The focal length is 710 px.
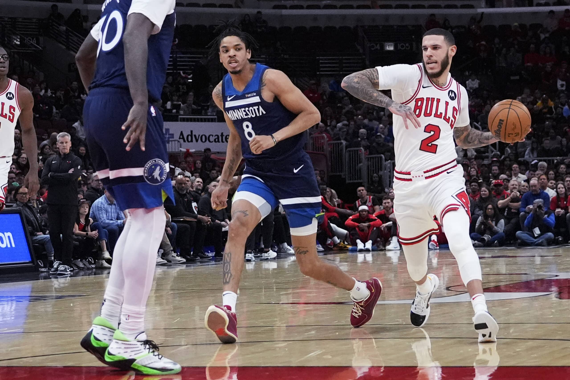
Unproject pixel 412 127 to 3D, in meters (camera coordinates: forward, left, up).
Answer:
(5.11, -0.92, 0.45)

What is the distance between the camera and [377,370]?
3346mm

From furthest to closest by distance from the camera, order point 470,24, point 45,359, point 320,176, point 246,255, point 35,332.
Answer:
point 470,24, point 320,176, point 246,255, point 35,332, point 45,359

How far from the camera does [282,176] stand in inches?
201

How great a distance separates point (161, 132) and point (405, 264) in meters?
8.07

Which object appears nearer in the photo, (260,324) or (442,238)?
(260,324)

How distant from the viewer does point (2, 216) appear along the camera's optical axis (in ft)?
35.0

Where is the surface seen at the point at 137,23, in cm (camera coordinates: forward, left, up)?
(342, 71, 81)

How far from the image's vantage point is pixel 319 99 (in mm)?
25531

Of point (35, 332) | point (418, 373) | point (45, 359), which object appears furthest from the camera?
point (35, 332)

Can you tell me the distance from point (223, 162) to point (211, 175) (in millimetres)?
3170

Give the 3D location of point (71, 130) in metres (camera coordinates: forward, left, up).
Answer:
(17.88, 5.40, 1.51)

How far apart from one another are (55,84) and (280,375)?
22906 mm

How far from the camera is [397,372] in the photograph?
129 inches

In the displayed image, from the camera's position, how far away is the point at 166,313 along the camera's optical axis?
588cm

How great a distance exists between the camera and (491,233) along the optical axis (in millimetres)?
16672

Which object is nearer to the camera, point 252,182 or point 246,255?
point 252,182

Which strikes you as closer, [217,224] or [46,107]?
[217,224]

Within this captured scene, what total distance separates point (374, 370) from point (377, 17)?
28.4m

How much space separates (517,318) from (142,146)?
3.03 m

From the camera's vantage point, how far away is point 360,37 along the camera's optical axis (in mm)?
29375

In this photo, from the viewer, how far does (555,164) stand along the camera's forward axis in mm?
20094

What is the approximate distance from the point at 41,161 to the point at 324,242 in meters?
6.61
